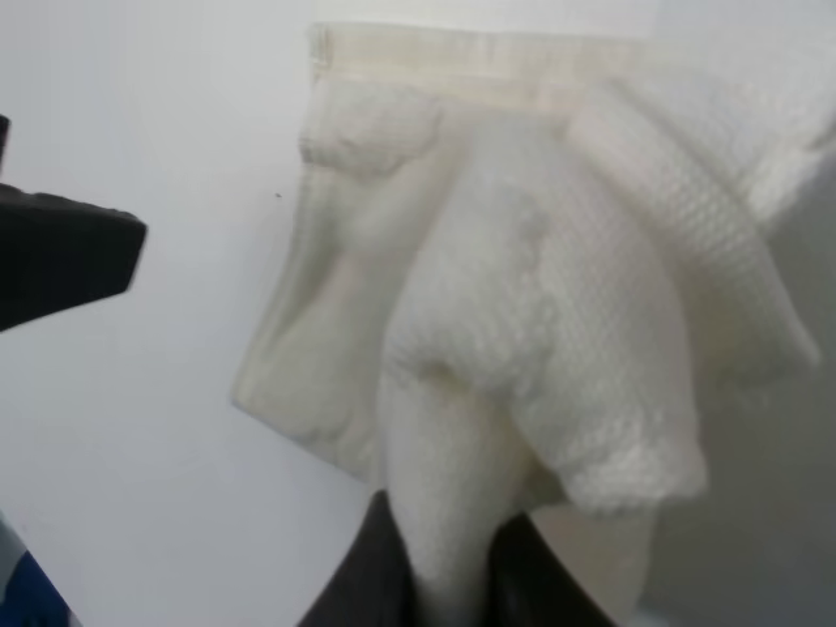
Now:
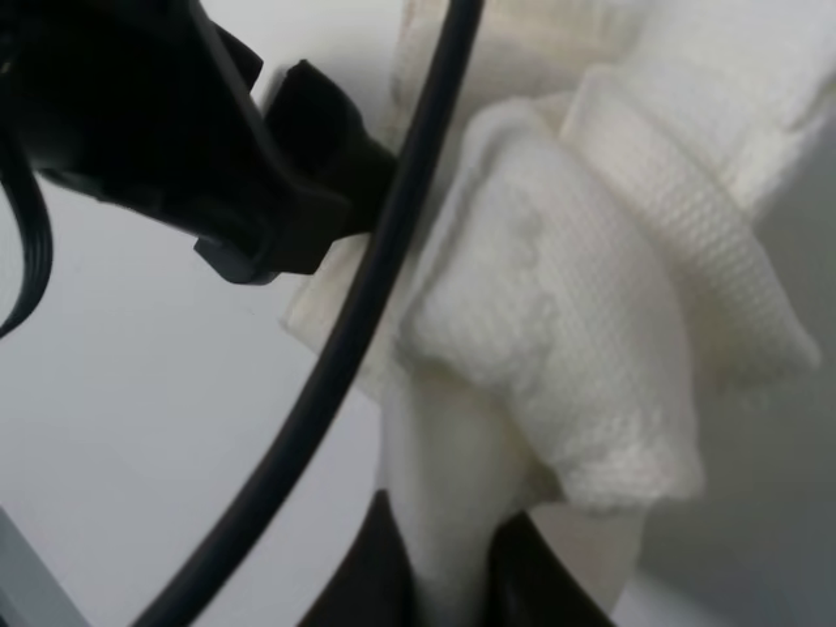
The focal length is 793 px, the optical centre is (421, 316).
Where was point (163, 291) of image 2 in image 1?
[186, 352]
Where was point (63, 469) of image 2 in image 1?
[105, 539]
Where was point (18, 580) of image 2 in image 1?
out of view
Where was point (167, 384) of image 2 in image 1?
[196, 450]
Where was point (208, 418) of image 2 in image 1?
[237, 485]
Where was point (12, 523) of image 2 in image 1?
[63, 594]
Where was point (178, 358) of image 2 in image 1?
[204, 422]
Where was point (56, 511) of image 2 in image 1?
[102, 582]
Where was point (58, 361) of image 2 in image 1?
[93, 427]
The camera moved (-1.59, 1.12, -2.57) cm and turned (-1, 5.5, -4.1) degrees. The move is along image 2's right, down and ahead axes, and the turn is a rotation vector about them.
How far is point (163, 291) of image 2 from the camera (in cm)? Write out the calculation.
Match in image 1: (186, 352)
Lens distortion: small
Without the rotation = (186, 352) rotated by (1, -5.5, 4.1) degrees = (99, 319)
Shift in x = 99 − 163 = -64 px
Pixels from centre = 99 − 421 = -322 px
Depth = (focal length × move right − pixels from centre × move ahead) / shift = (793 × (-1.59) − (-322) × (-2.57)) / (-64) = (-1260.87 − 827.54) / (-64) = -2088.41 / (-64) = 32.6 cm
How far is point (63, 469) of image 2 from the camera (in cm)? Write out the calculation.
Match in image 1: (105, 539)
Lens distortion: small
Without the rotation = (105, 539) rotated by (1, -5.5, 4.1) degrees = (-1, 507)
Shift in x = -1 − 63 = -64 px
Pixels from centre = -1 − 421 = -422 px
Depth = (focal length × move right − pixels from centre × move ahead) / shift = (793 × (-1.59) − (-422) × (-2.57)) / (-64) = (-1260.87 − 1084.54) / (-64) = -2345.41 / (-64) = 36.6 cm
